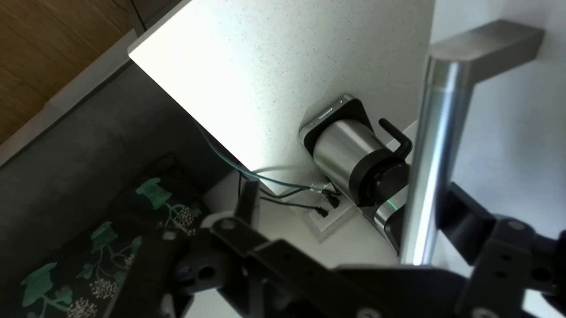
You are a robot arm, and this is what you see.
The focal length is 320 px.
- The surface at (244, 154) closer than 160 cm to the lens?
= yes
- Where along the depth axis is the surface at (217, 89), counting from the camera? I need it in centimeters. Number only.
= 63.6
- So how far away from us is the surface at (156, 129) in this picture? I need it in centimeters. Number only.
= 101.7
- depth of the surface at (32, 160)
I need it in centimeters. Number only.
= 93.2
- Which of these two is further from the camera: the surface at (170, 63), the surface at (396, 279)?
= surface at (170, 63)
